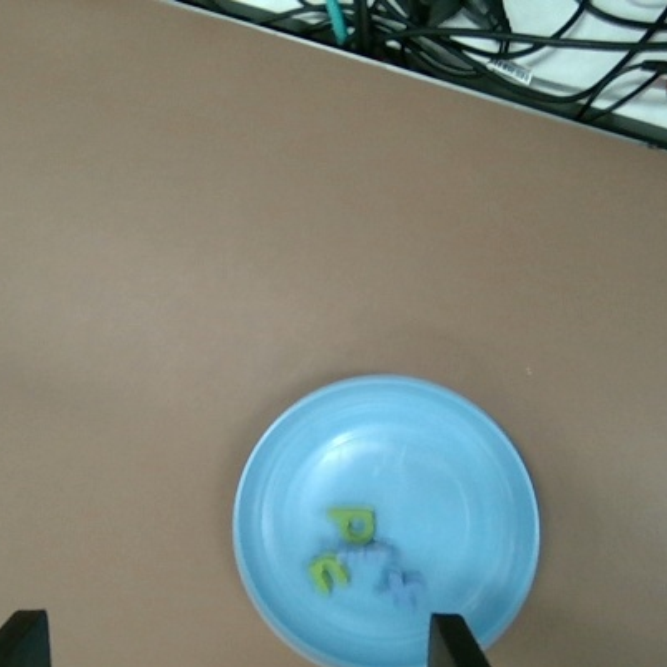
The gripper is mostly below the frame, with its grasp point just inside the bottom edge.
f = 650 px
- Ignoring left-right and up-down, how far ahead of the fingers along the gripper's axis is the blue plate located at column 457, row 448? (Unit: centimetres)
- 27.2 cm
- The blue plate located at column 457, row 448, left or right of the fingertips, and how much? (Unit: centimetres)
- right: 13.0 cm
